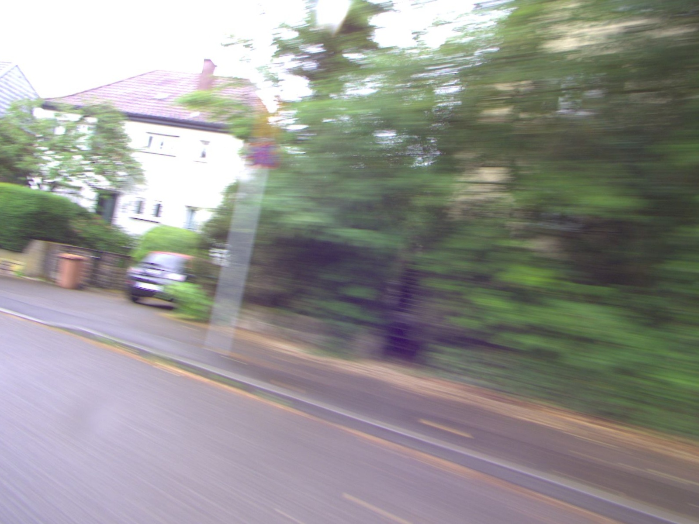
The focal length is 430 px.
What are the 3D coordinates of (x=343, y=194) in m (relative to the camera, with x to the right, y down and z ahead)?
(-0.08, -0.93, 6.27)

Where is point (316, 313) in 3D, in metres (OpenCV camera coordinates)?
(-0.63, 0.94, 8.10)

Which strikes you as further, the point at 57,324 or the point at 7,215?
the point at 7,215

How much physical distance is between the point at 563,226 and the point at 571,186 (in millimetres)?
6212

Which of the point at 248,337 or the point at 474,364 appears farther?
the point at 248,337

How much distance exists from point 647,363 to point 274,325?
6109 millimetres

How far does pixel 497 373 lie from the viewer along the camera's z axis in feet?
21.4

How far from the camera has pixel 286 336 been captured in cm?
842

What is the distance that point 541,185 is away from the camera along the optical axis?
17.8ft

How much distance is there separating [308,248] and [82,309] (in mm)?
4972

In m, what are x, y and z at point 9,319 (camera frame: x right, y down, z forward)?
(-5.73, 0.94, 7.20)

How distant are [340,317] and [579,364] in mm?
3791

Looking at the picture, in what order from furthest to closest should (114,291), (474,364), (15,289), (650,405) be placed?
(114,291) → (15,289) → (474,364) → (650,405)

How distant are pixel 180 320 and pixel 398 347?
15.4ft

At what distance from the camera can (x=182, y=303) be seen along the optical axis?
8874 millimetres

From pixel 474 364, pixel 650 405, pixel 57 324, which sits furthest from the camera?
pixel 57 324

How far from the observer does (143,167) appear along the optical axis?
15.4 metres

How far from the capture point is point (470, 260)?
7.00 m

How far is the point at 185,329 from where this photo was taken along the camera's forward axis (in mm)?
8152

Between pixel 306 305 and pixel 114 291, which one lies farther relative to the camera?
pixel 114 291

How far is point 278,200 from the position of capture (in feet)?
21.2

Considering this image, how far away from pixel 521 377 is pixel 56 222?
1301 centimetres

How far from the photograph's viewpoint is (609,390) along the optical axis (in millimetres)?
5778
